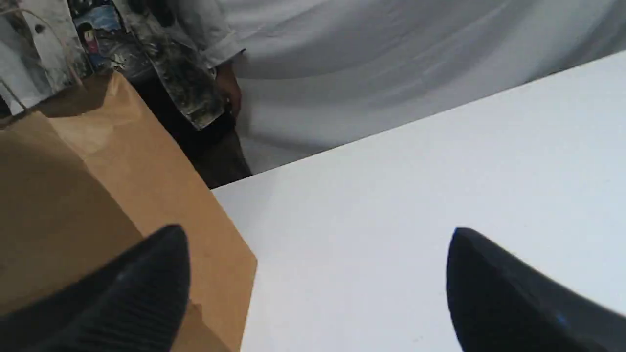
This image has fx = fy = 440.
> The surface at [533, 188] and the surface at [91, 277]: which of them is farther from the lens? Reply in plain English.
When the surface at [533, 188] and the surface at [91, 277] are compared by camera distance, the farther is the surface at [533, 188].
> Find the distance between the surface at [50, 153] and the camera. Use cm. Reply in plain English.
In this image, the depth of the surface at [50, 153] is roughly 30.3 centimeters.
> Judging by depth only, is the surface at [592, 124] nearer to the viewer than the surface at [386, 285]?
No
